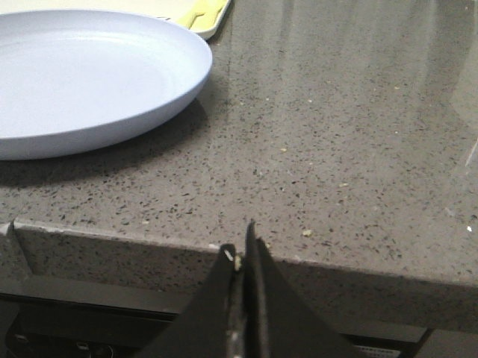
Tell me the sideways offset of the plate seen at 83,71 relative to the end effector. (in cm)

13.1 centimetres left

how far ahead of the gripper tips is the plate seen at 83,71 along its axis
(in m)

0.215 metres

